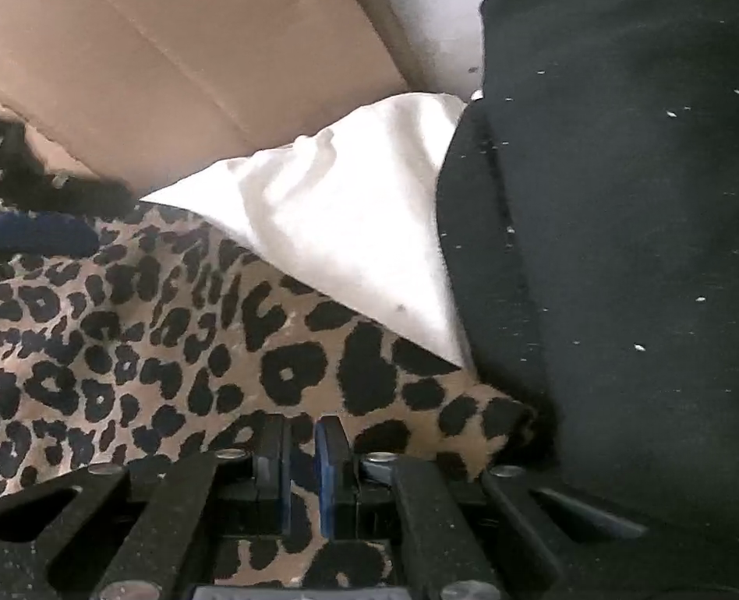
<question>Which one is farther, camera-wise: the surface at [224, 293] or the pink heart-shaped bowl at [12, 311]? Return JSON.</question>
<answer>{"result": null}</answer>
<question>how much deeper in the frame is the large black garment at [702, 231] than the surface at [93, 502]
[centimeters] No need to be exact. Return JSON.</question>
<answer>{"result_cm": 10}</answer>
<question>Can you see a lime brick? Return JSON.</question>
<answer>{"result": false}</answer>
